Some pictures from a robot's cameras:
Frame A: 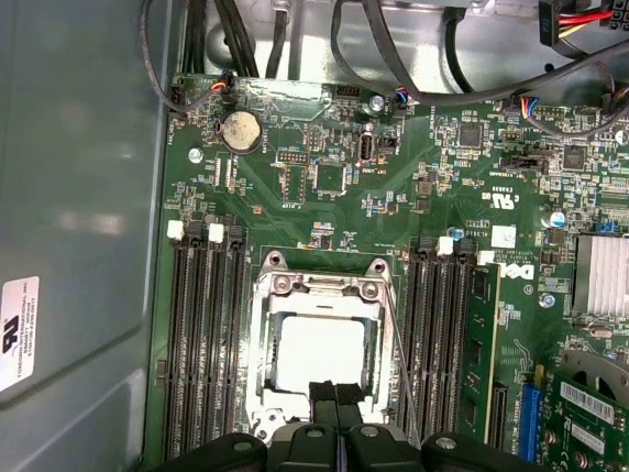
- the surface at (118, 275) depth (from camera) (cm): 18.9
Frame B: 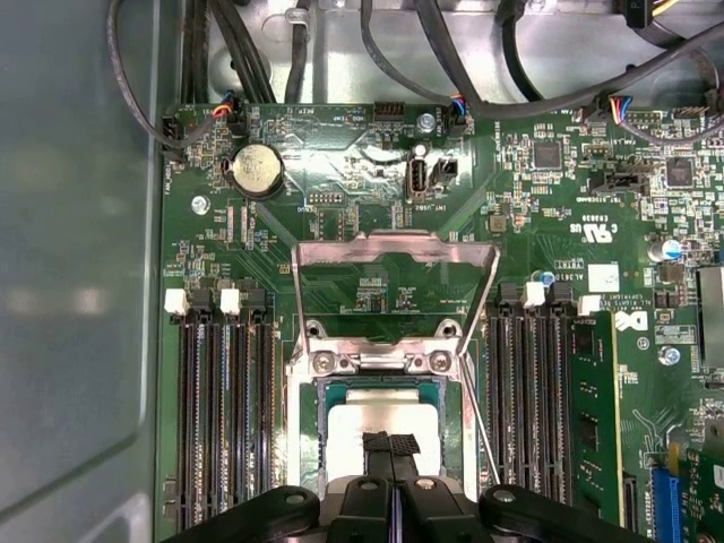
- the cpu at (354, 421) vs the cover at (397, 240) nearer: cover
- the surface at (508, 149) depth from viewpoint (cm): 19.1
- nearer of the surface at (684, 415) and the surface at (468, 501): surface at (468, 501)
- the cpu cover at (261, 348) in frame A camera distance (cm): 23.0
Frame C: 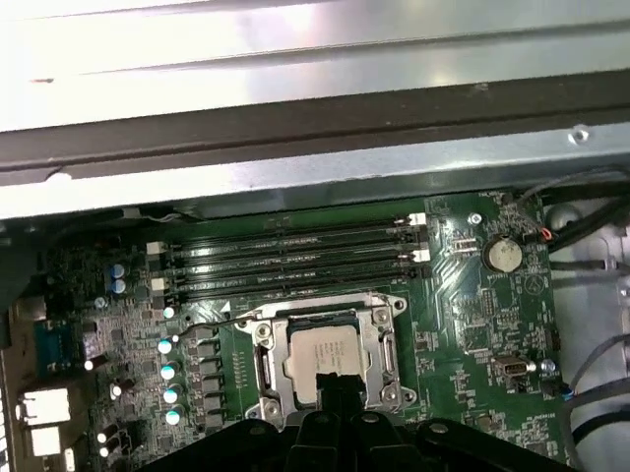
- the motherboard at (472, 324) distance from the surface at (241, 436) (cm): 17.4
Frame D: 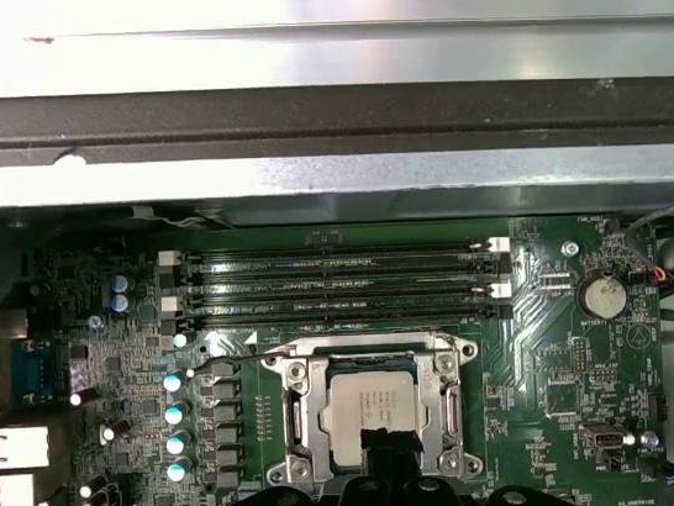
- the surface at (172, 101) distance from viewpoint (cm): 8.4
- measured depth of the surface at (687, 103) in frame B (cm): 20.7
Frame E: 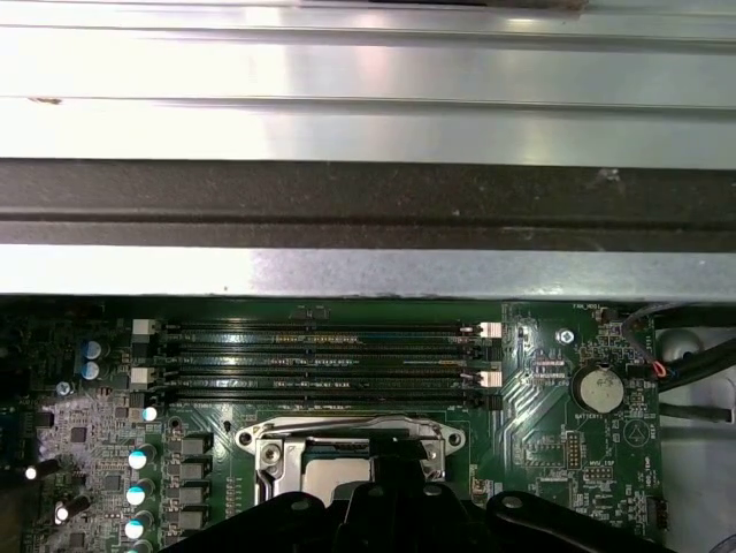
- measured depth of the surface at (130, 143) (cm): 24.1
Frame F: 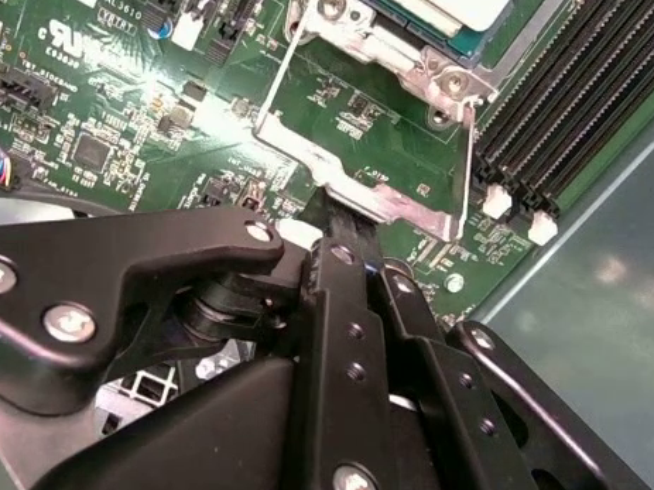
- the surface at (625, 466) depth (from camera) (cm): 10.0
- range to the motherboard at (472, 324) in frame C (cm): 23.6
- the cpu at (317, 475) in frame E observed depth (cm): 19.5
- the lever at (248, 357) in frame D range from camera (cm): 23.1
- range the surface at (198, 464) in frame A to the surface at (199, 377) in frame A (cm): 14.2
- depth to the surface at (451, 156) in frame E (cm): 24.2
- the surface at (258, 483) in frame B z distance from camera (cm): 17.6
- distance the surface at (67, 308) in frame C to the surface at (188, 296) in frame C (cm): 7.0
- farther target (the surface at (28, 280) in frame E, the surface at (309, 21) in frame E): surface at (309, 21) in frame E
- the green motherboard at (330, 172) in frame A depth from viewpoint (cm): 23.3
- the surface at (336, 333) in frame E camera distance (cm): 20.8
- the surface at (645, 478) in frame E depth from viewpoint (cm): 20.6
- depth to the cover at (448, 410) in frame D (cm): 22.4
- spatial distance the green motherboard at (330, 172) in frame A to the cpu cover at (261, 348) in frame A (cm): 10.0
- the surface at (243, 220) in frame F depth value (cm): 11.8
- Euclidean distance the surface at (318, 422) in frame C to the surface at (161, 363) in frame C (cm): 15.3
